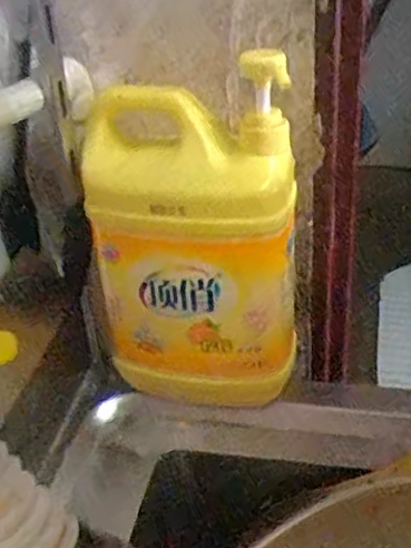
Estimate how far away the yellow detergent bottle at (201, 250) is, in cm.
45.2
